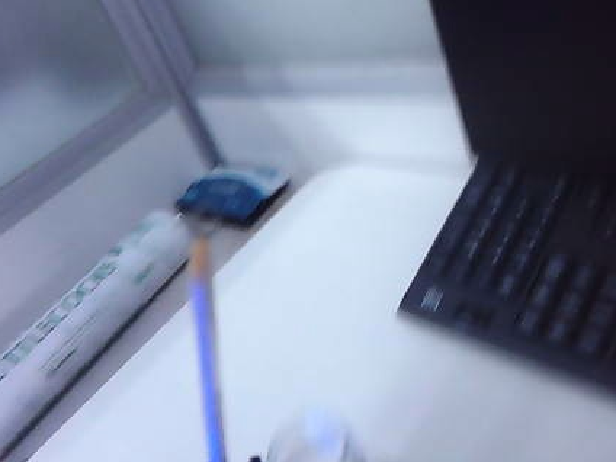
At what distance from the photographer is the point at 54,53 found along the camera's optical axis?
71.7 centimetres

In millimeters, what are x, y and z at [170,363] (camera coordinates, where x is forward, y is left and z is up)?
(552, 114, -110)

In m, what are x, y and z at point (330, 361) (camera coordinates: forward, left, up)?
(0.489, -0.016, -0.095)

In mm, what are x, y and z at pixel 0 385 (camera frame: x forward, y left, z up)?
(598, 275, -138)

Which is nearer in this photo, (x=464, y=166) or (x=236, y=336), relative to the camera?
(x=236, y=336)

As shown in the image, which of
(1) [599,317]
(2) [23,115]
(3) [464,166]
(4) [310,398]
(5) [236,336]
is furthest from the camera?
(2) [23,115]

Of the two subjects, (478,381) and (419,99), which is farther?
(419,99)

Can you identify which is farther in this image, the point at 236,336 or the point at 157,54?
the point at 157,54

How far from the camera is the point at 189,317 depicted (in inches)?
23.30

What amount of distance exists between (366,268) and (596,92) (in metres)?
0.237

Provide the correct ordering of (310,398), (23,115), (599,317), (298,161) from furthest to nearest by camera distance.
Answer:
1. (298,161)
2. (23,115)
3. (310,398)
4. (599,317)

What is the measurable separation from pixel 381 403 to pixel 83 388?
34.8 cm

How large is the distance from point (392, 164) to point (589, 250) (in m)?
0.276

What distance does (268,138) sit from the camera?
0.793 m

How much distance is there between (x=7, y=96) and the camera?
2.266ft

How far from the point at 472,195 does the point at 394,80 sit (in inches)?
5.93

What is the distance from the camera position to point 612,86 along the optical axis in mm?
376

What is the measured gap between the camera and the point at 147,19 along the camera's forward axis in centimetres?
75.8

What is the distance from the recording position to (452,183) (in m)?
0.610

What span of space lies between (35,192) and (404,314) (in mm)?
445

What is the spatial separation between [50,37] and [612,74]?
579mm

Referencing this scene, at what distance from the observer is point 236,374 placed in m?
0.514

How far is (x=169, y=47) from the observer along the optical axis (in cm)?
77.9
